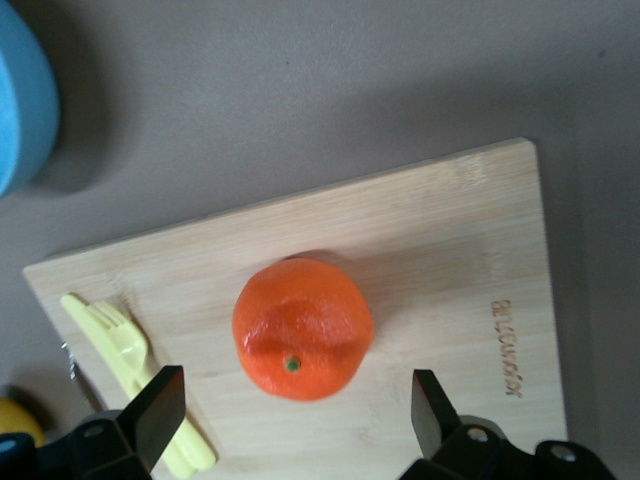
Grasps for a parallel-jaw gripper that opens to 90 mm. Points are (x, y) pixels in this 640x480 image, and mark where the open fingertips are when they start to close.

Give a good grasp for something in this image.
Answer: [[228, 292], [382, 349]]

